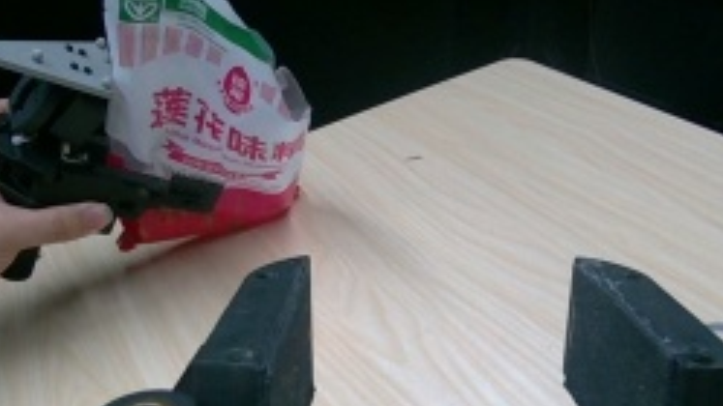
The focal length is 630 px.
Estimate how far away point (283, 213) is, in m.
0.50
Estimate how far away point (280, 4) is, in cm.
118.0
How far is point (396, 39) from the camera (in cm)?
143.6
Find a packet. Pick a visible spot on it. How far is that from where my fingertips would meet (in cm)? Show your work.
Where the fingertips would meet: pixel (437, 303), depth ≈ 11.2 cm
Packet: pixel (207, 108), depth ≈ 38.2 cm
Forward = object depth - fingertip depth = 38.2 - 11.2 = 27.0 cm
Right of the fingertips ≈ -11.8 cm
Down from the fingertips ≈ -10.2 cm
Total distance = sqrt(forward^2 + right^2 + down^2) = sqrt(27.0^2 + (-11.8)^2 + (-10.2)^2) = 31.2 cm
